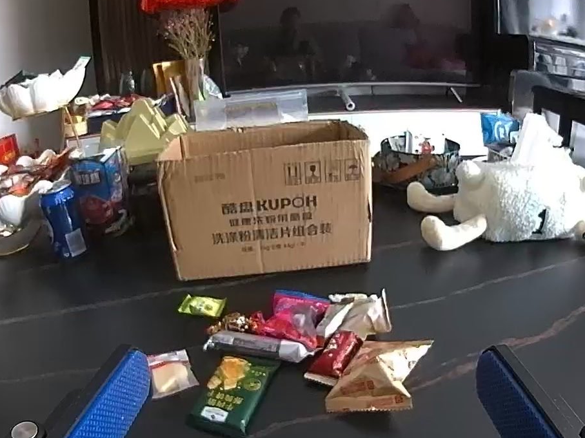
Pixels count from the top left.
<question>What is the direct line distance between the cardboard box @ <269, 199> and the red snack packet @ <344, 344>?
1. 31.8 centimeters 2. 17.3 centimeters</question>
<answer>2</answer>
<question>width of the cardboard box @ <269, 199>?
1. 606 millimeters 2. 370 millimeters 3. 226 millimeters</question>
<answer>3</answer>
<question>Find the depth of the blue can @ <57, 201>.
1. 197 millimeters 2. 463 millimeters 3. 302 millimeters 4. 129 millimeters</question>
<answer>2</answer>
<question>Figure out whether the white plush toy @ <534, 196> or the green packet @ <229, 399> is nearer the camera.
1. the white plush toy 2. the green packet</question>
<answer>2</answer>
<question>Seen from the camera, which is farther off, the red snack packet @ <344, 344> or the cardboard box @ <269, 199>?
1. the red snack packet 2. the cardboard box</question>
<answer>2</answer>
